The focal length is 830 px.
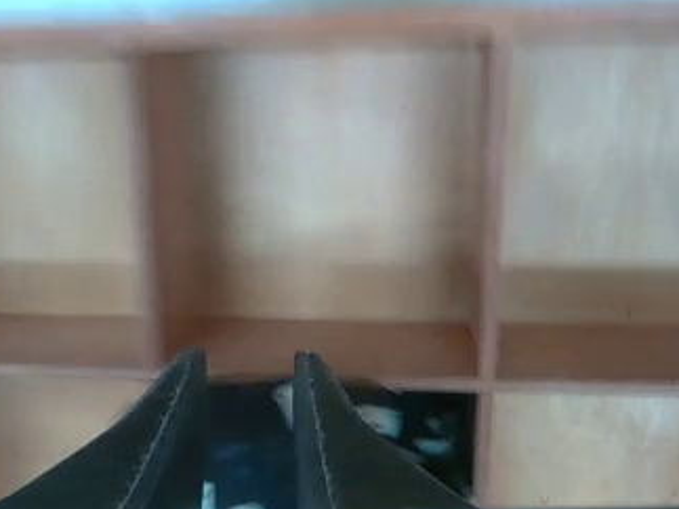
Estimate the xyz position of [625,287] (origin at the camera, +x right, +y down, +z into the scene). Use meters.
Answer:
(0.082, 0.009, 0.243)

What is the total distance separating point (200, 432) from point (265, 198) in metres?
0.113

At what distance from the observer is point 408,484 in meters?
0.088

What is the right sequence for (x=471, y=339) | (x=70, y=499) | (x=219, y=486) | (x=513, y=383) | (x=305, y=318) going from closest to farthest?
(x=70, y=499) → (x=219, y=486) → (x=513, y=383) → (x=471, y=339) → (x=305, y=318)

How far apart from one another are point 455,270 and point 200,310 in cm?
7.8

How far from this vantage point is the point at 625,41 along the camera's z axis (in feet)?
0.742

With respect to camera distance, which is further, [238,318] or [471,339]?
[238,318]

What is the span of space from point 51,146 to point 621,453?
19.7cm

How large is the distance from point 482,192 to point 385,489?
0.156 metres

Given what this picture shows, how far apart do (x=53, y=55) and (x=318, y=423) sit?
0.172 metres

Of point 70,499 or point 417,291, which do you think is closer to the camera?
point 70,499

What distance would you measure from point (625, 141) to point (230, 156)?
0.111 m

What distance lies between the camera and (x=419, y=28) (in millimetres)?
194

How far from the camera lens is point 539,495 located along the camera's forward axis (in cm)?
26.2

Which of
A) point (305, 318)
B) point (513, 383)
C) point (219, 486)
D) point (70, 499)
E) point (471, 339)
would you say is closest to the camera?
point (70, 499)

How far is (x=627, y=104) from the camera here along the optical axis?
0.230 metres

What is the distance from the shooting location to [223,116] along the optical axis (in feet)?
0.783

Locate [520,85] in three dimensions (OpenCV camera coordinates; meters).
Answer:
(0.049, -0.047, 0.232)

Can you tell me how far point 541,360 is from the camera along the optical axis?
0.223m

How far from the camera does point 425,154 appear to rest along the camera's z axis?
23.7cm

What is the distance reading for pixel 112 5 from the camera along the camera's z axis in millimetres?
235

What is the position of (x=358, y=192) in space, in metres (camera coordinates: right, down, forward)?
(0.005, -0.018, 0.242)

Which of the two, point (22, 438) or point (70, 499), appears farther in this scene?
point (22, 438)
